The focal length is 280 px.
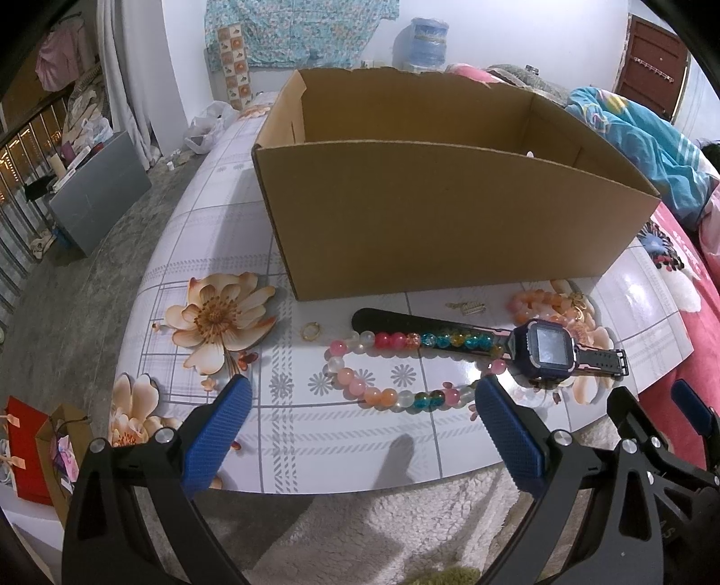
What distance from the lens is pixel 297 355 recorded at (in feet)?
0.552

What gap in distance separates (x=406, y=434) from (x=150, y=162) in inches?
80.48

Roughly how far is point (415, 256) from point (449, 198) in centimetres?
4.7

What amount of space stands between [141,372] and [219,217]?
16.2 centimetres

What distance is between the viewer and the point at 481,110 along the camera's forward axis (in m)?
0.262

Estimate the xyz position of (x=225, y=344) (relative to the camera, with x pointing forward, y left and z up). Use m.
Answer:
(0.169, 0.091, -0.027)

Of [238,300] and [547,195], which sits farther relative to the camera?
[238,300]

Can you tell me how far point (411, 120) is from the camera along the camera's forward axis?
27.4cm

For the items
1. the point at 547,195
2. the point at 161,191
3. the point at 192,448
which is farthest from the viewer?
the point at 161,191

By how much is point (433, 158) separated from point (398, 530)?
206 mm

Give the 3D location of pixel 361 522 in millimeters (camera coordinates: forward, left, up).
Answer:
(131, -1, -135)

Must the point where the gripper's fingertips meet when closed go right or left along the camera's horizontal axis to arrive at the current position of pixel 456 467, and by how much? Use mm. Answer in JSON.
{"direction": "right", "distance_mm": 55}

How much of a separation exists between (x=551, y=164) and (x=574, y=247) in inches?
4.08

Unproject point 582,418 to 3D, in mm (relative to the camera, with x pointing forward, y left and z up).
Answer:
(137, -159, -82)

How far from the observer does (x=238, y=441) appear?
0.136 meters

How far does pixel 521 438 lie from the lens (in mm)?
69

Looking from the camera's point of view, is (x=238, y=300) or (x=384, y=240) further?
(x=238, y=300)

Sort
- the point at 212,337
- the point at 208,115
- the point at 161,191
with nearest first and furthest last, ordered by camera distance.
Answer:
the point at 212,337, the point at 161,191, the point at 208,115

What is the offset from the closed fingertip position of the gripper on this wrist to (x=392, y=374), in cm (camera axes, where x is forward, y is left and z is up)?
(3.1, -1.9, -0.8)

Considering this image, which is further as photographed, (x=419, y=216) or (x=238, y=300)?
(x=238, y=300)

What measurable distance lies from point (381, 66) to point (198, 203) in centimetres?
24.9

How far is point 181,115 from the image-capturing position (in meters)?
1.133

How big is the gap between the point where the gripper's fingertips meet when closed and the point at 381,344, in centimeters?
3.8

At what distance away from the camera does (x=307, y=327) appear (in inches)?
7.04

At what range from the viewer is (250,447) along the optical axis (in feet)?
0.444

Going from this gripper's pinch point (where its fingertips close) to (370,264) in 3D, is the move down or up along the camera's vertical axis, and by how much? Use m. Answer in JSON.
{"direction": "up", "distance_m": 0.058}

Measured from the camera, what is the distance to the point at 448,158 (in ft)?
0.344
